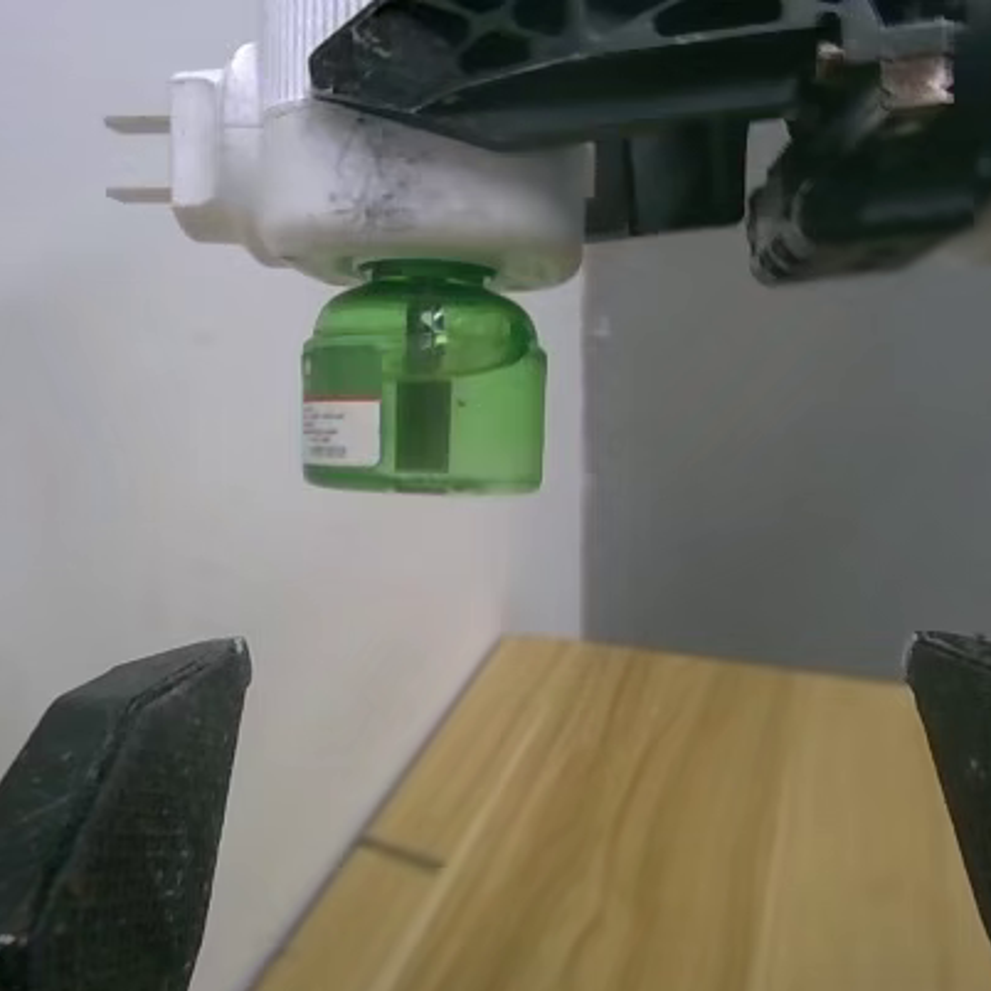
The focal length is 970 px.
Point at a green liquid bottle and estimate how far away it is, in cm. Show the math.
Pixel: (422, 385)
Opposite edges: (301, 377), (546, 377)
Size in the image = 546 − 301 = 245 px
Actual size ≈ 3.7 cm
Distance = focal length × actual size / size in the image = 970 × 3.7 / 245 = 14.6 cm
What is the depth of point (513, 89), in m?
0.116
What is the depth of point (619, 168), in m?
0.155
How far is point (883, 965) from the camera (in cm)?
38.7
